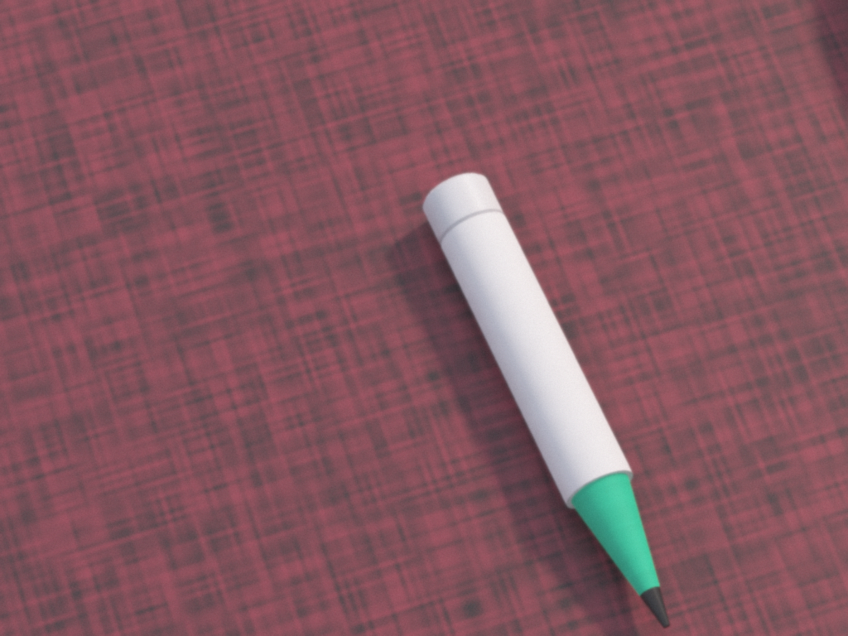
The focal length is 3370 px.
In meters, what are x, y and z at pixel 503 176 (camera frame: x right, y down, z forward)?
(0.019, -0.034, 0.804)

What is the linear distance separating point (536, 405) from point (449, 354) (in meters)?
0.031

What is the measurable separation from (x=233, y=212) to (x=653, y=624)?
142 millimetres

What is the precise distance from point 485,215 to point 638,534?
85mm

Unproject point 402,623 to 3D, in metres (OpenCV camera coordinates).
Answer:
(-0.005, 0.069, 0.756)

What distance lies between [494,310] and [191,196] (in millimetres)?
82

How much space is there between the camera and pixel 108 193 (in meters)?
0.803

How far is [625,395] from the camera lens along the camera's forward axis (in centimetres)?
78.0

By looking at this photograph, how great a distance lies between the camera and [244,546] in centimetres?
76.4

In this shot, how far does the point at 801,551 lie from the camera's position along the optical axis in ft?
2.504

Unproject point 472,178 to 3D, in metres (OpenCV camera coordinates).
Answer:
(0.011, -0.033, 0.786)

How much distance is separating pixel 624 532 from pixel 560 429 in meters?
0.028

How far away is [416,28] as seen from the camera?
822 mm

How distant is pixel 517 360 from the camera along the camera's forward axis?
767 mm

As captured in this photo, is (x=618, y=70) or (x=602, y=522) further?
(x=618, y=70)

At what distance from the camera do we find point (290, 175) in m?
0.804

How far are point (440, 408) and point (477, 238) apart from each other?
4.0cm

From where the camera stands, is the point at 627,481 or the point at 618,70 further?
the point at 618,70

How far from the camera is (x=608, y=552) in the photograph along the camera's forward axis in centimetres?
75.5

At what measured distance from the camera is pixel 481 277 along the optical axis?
77.6 cm
